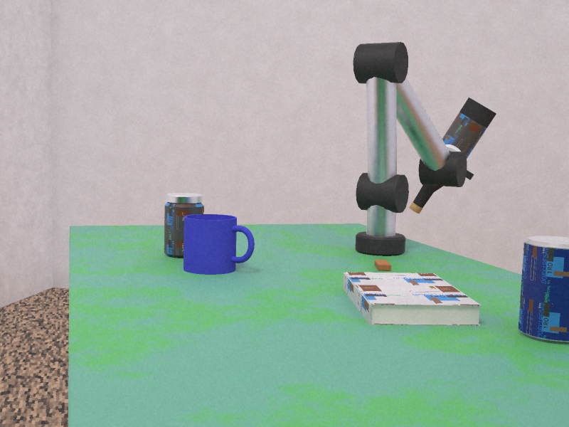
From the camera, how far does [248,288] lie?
3.227ft

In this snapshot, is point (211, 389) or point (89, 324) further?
point (89, 324)

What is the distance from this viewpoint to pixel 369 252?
130.2 cm

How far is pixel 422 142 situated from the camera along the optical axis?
1356mm

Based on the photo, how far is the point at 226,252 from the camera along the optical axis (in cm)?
108.2

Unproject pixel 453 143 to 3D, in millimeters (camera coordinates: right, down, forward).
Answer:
(401, -166, 1638)

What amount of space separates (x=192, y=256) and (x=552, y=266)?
1.796 feet

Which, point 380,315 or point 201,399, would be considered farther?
point 380,315

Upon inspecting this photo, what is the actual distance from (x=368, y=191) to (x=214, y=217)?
0.323 m

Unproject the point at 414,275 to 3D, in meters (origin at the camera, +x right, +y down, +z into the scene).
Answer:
(0.186, 0.089, 0.986)

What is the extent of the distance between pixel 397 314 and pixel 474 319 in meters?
0.094

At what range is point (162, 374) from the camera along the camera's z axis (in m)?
0.619

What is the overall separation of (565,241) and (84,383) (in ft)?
1.720

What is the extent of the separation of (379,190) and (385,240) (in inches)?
3.71

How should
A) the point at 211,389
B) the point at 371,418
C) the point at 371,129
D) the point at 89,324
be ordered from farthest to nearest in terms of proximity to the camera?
the point at 371,129 > the point at 89,324 > the point at 211,389 > the point at 371,418

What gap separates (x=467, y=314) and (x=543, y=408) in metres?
0.256

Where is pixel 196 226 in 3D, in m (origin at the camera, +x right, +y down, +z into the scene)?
(-0.136, 0.020, 1.070)

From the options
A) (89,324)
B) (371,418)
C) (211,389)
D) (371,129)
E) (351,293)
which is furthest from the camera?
(371,129)

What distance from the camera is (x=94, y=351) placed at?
677 millimetres

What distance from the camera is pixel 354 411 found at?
0.547m

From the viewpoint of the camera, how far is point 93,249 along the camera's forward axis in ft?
4.185

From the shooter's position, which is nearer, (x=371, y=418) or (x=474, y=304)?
(x=371, y=418)

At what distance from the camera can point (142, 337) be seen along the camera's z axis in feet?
2.394
